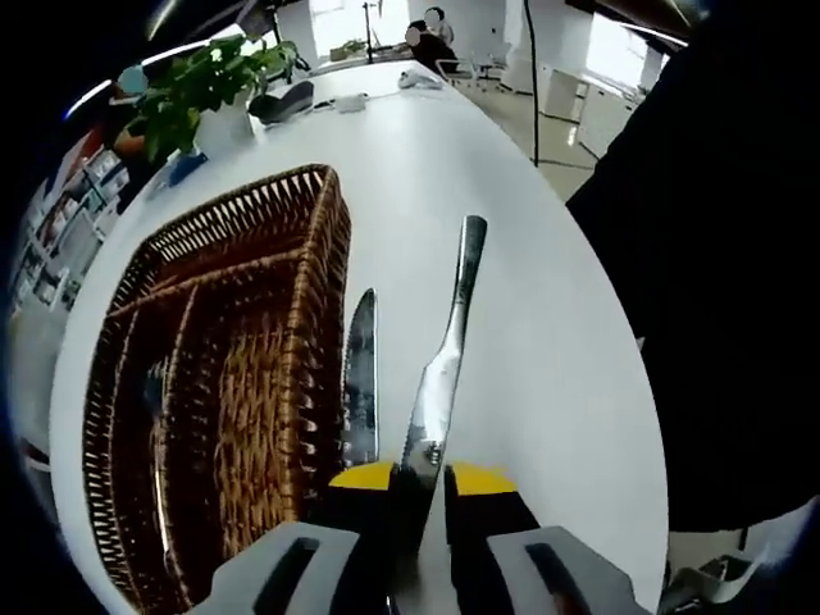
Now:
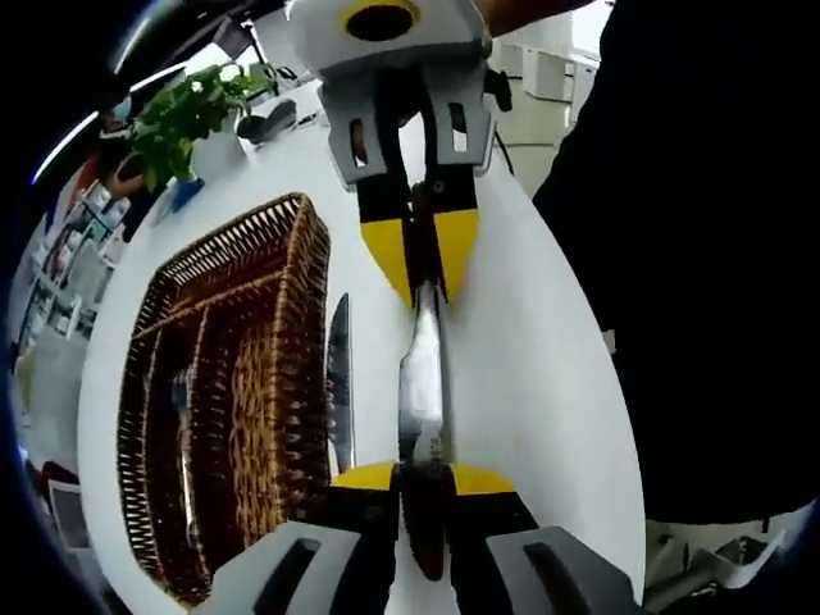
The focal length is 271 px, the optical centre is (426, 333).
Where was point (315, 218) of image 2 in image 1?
[339, 196]
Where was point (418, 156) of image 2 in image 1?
[446, 153]
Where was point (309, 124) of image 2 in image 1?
[326, 109]
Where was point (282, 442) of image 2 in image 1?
[297, 481]
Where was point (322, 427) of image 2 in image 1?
[338, 452]
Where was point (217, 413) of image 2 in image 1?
[198, 421]
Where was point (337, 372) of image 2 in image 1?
[354, 383]
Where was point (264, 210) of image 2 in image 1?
[277, 181]
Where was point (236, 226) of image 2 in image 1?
[240, 196]
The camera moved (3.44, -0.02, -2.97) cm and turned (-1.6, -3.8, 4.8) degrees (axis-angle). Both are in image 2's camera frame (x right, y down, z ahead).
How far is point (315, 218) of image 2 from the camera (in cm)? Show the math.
Match in image 1: (339, 196)
Lens distortion: too large to triangulate
Depth ~ 20.3 cm
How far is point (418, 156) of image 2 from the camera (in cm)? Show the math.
Match in image 1: (446, 153)
Lens distortion: too large to triangulate
Depth ~ 28.1 cm
